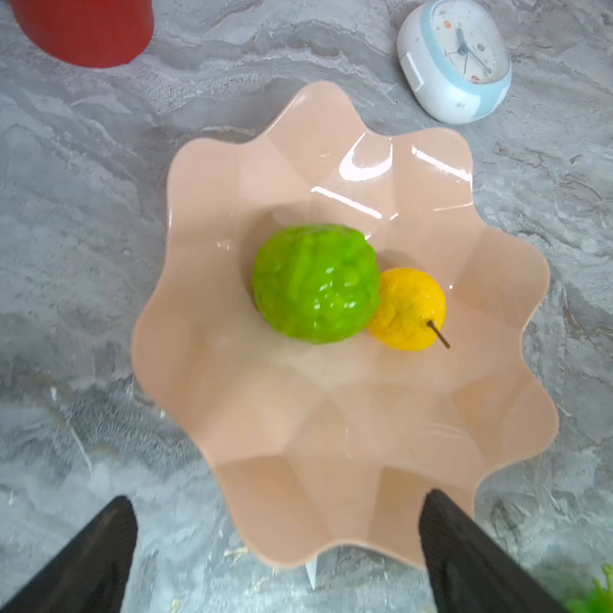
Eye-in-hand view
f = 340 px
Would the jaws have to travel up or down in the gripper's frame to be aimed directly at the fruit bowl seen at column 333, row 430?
down
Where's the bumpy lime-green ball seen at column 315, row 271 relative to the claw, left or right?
right
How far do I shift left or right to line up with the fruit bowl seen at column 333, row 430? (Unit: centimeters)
right: 3.8
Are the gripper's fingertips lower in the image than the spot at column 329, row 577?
No
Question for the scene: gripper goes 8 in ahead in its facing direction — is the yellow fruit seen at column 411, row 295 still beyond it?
No
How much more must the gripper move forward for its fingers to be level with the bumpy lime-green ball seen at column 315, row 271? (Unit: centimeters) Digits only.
10.3
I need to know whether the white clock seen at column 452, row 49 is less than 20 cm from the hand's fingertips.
No
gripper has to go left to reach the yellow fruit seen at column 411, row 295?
No
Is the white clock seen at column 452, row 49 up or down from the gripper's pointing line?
up
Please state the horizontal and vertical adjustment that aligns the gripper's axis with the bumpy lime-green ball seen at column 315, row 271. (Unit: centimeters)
right: 2.1, up: 2.9
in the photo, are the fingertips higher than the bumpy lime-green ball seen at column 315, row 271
No
